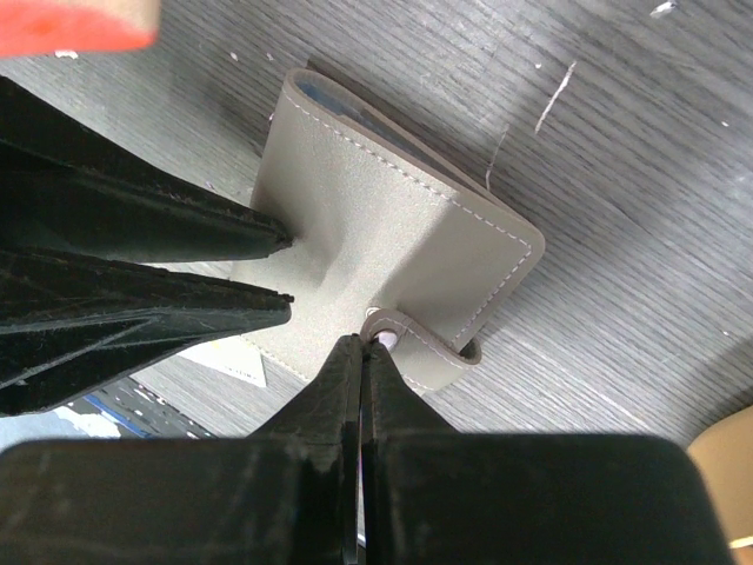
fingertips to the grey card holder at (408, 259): 0.03 m
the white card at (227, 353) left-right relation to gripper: Left
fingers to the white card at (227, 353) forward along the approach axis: 0.05 m
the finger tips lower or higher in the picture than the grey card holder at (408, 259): Lower
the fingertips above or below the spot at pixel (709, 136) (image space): Below
